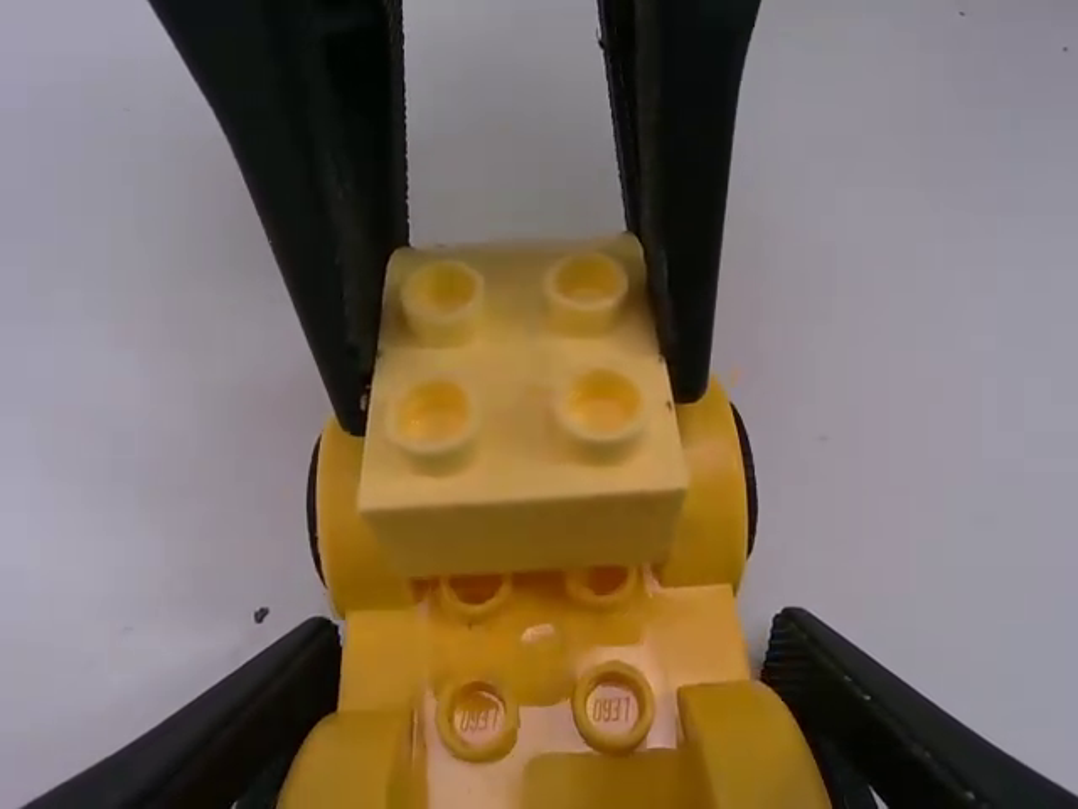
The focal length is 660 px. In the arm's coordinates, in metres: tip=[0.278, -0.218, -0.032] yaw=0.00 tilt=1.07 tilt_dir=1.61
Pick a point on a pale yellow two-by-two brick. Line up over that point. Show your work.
Pale yellow two-by-two brick: at (522, 364)
Where the gripper would land: (556, 649)
Offset right in the picture ≈ 0.000 m
Offset up in the picture ≈ 0.020 m
Picture right, in the arm's axes = (cos(yaw), sin(yaw)) = (cos(0.00), sin(0.00)) = (1.000, 0.000)
Picture up, in the arm's axes = (-sin(yaw), cos(yaw)) = (0.000, 1.000)
Move = offset right × picture right + offset up × picture up = 0.000 × (1.000, 0.000) + 0.020 × (0.000, 1.000) = (0.000, 0.020) m
Goal = tip + move = (0.278, -0.218) + (0.000, 0.020) = (0.278, -0.198) m
Length of the move = √(0.000² + 0.020²) = 0.02000 m
Lined up before moving (within 0.02 m)? 0.02000 ≥ 0.02, so no
